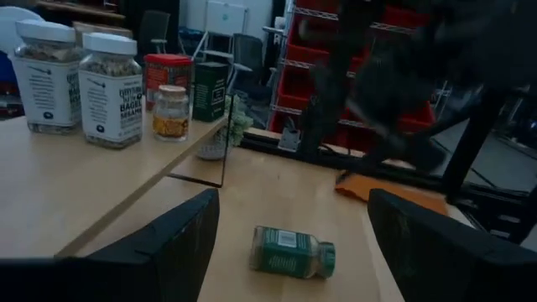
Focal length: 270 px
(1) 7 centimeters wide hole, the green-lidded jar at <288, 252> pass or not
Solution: Yep.
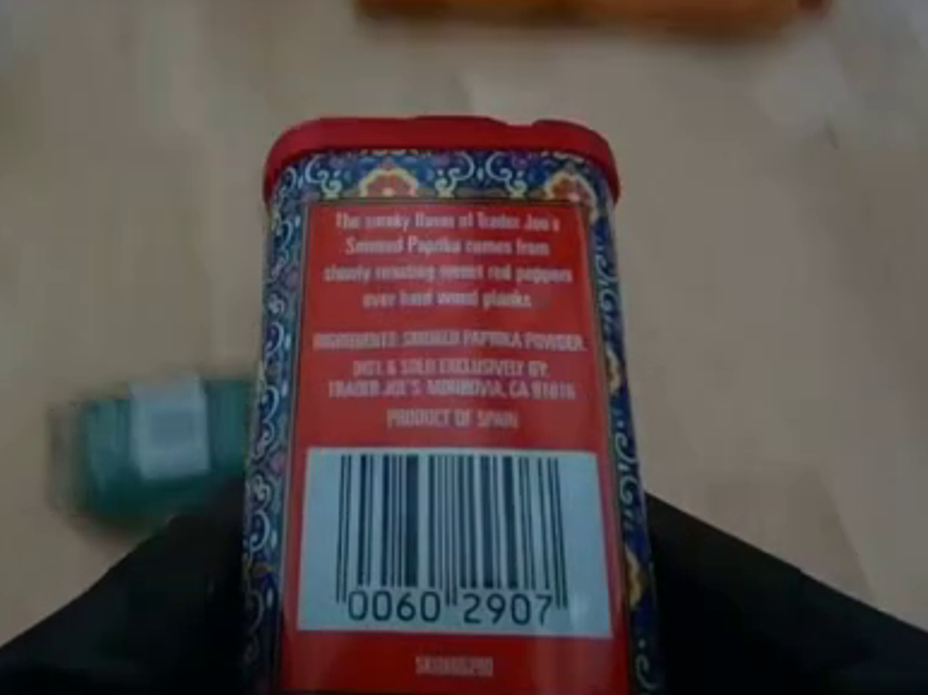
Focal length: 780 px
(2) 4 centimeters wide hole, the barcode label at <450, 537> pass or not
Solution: Yep.
